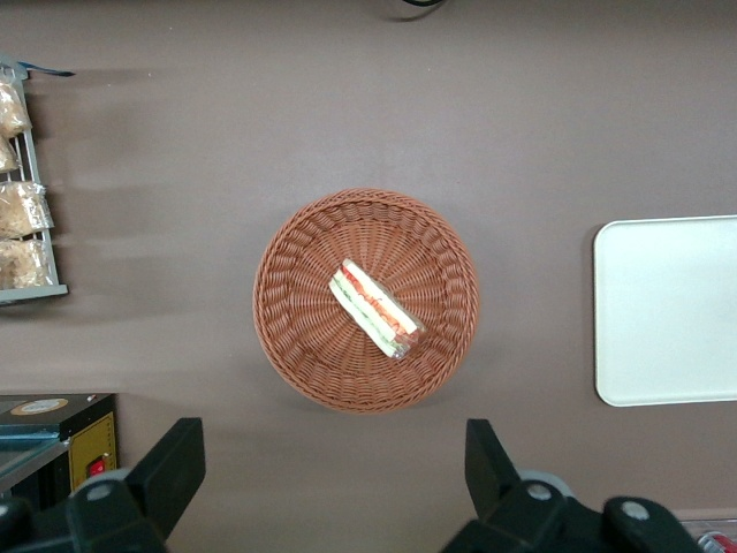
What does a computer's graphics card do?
It produces the images shown on the screen.
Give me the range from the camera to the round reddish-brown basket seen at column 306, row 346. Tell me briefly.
Approximately 627 mm.
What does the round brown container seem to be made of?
It seems to be made of woven wicker.
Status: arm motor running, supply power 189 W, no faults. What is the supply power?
189 W
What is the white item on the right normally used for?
Carrying or serving things
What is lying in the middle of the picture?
A wrapped sandwich
